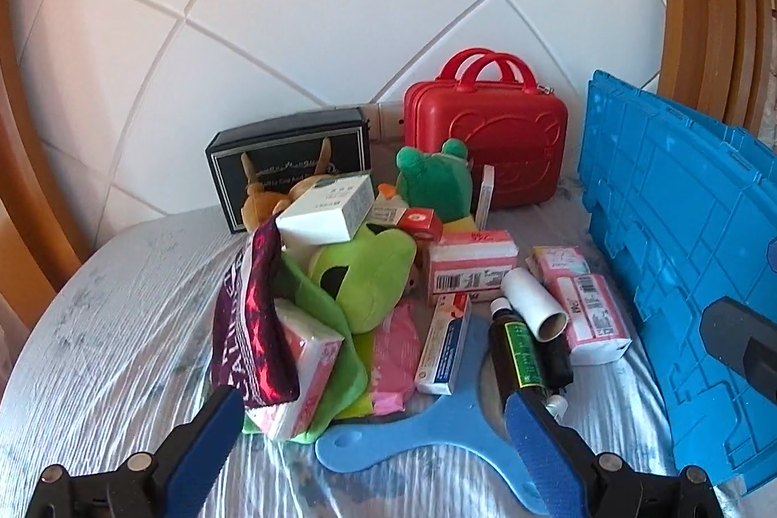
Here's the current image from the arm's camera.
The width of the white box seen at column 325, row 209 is 10 cm.
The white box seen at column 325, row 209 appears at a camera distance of 30 cm.
